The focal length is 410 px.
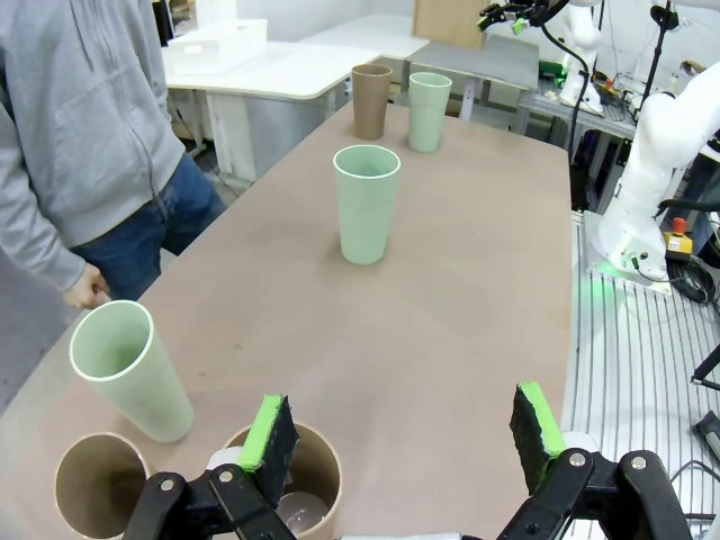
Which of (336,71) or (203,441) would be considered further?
(336,71)

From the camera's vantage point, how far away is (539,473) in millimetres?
95

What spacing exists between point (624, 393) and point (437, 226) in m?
0.46

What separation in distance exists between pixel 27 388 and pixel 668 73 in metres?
4.30

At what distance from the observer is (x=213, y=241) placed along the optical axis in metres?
0.64

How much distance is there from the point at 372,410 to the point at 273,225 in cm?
36.5

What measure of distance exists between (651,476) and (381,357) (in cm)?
43.1

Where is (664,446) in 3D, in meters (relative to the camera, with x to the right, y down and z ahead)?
(0.528, 0.291, 0.526)

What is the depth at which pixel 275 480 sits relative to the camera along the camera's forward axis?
0.347ft

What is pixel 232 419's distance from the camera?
1.402 feet

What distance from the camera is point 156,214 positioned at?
0.74m

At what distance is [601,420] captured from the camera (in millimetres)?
573

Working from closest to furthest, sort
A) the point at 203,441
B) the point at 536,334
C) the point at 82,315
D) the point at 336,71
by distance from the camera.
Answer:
the point at 203,441 → the point at 536,334 → the point at 336,71 → the point at 82,315

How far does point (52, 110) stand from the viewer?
1.440 feet

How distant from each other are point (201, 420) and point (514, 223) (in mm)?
598

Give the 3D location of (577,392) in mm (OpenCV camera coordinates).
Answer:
(371, 194, 613)

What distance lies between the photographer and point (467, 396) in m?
0.46

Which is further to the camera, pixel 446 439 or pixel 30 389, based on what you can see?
pixel 30 389

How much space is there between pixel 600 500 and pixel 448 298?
0.49 metres

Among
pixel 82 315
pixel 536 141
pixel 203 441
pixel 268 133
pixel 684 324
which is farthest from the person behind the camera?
pixel 268 133

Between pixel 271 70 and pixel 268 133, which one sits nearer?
pixel 271 70

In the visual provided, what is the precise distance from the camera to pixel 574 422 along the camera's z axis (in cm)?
57.4

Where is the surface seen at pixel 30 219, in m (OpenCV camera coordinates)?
(-0.504, -0.090, 0.474)
